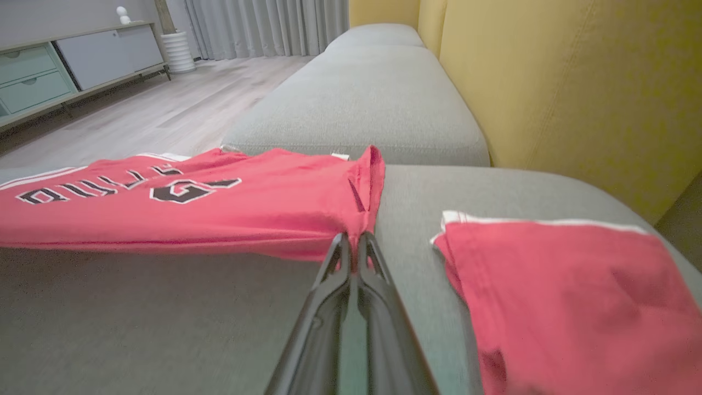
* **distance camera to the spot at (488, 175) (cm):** 35
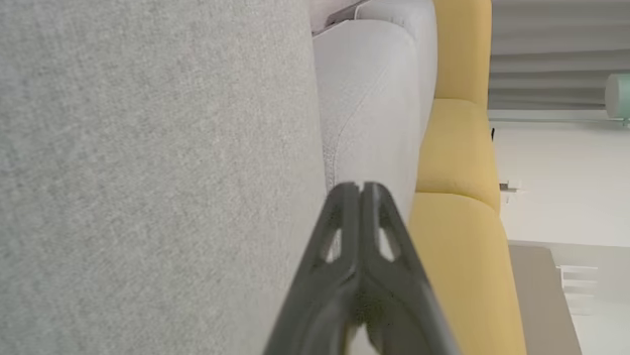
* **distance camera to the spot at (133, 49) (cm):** 17
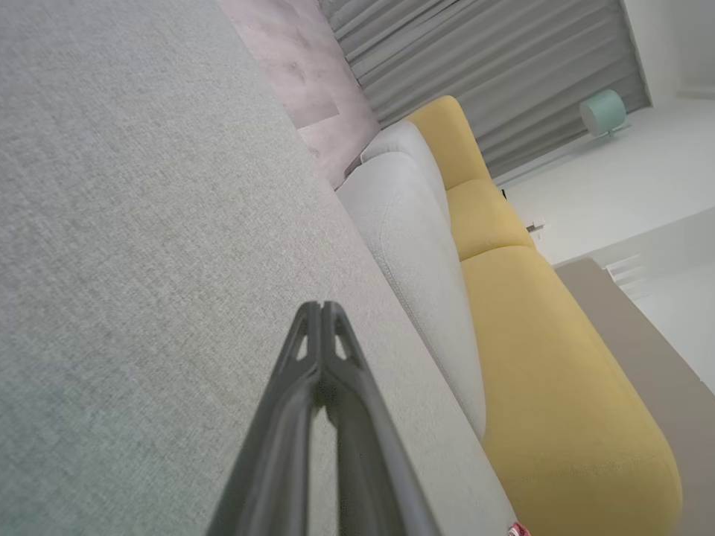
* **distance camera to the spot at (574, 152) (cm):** 311
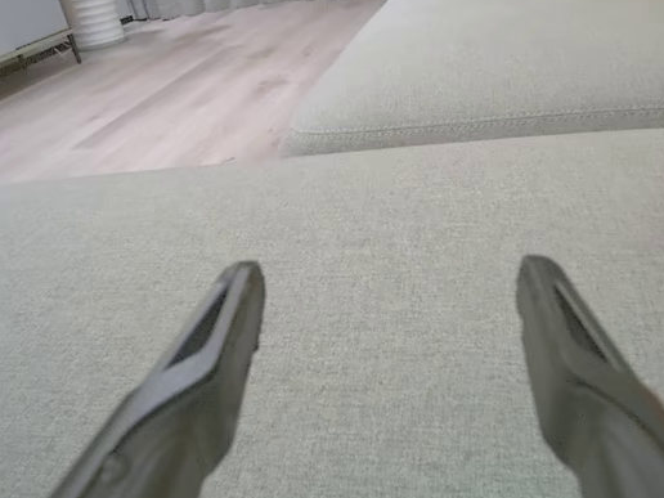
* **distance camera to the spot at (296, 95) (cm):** 198
